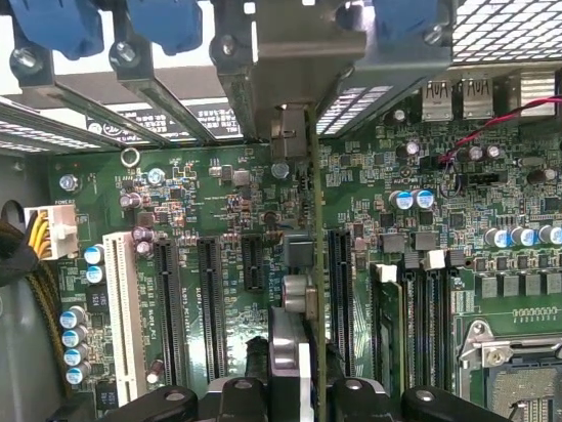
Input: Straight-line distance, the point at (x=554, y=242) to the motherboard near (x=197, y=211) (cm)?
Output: It comes to 16.8 cm.
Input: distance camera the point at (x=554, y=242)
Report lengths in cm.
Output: The depth is 19.1 cm.
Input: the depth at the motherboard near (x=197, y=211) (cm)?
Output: Maybe 19.0 cm.
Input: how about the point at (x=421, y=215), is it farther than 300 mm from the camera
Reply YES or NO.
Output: NO
